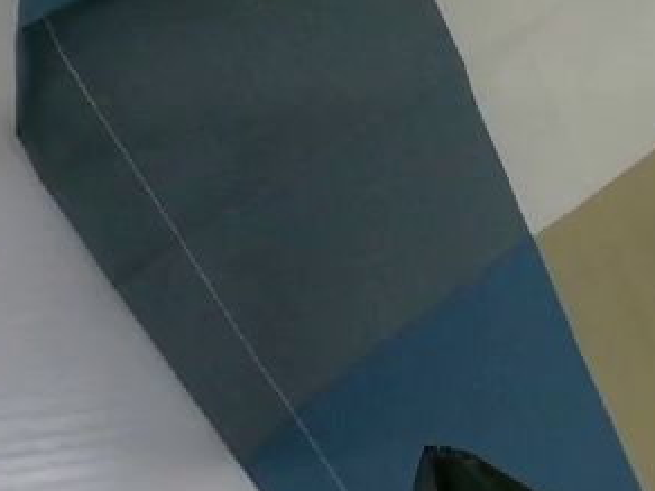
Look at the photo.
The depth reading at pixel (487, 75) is 25.2 cm.
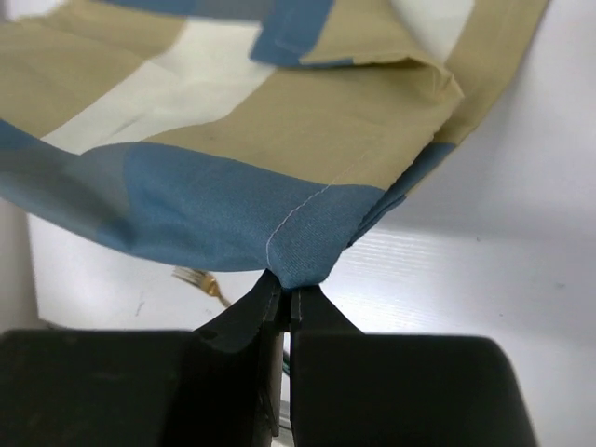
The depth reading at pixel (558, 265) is 27.0 cm.
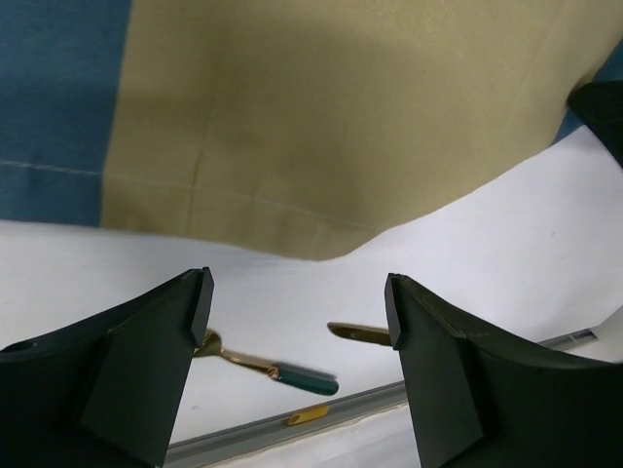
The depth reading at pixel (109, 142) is 11.8 cm.
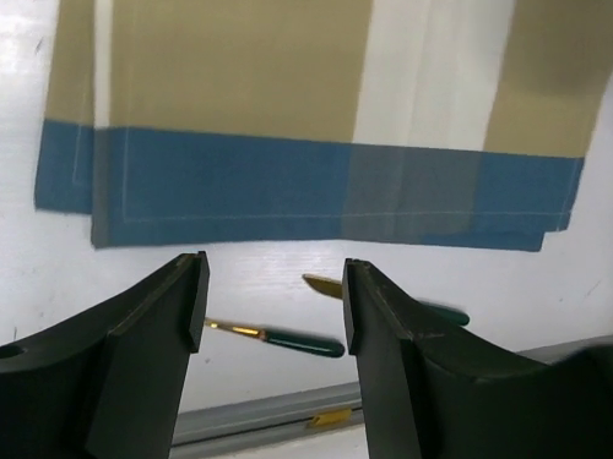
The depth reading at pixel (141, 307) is 9.9 cm.
